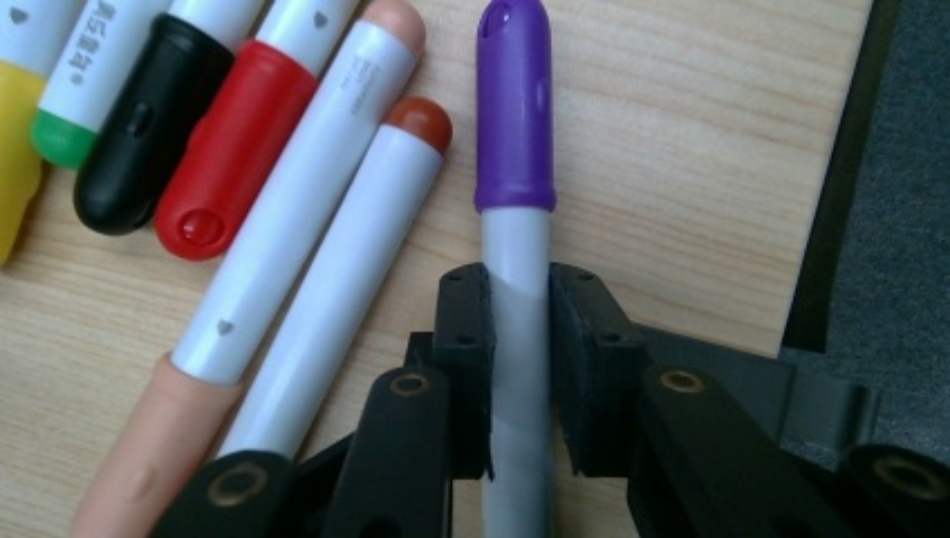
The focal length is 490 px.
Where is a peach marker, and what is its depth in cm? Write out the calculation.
Location: (278, 270)
Opposite edges: (222, 258), (286, 294)
Span in pixels = √((286 − 222)² + (294 − 258)²) = 73 px
True span ≈ 1.5 cm
Distance from the camera = focal length × true span / span in pixels = 490 × 1.5 / 73 = 10.1 cm
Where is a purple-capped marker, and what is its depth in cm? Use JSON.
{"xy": [516, 211], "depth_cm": 8.4}
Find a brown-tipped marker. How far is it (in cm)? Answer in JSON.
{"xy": [359, 270], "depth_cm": 10.2}
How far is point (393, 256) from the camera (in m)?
0.107
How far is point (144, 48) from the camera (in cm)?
10.2
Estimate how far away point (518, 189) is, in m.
0.083
